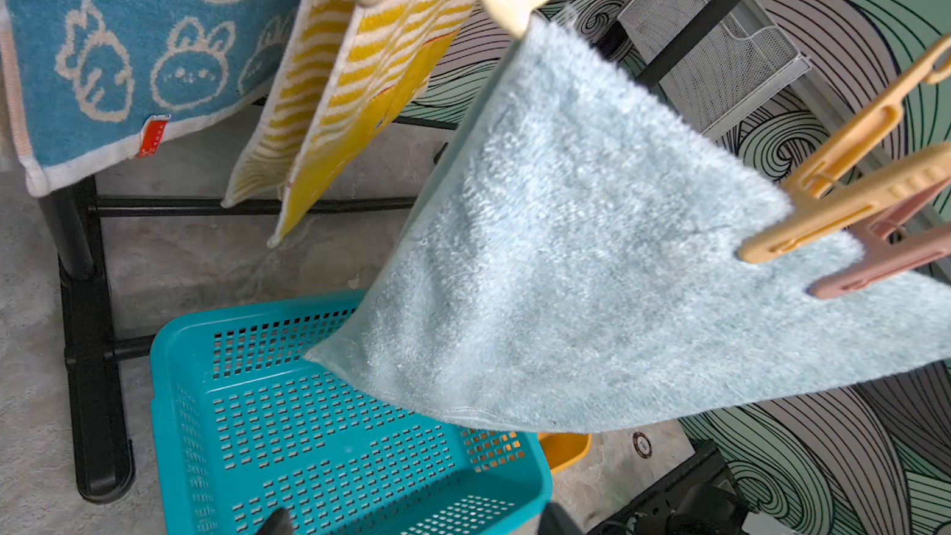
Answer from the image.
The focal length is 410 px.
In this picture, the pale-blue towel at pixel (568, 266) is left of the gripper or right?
right

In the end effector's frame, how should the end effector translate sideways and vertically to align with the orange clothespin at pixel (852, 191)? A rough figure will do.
right: 0.14 m / up: 0.05 m

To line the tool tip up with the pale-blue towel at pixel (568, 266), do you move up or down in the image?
up

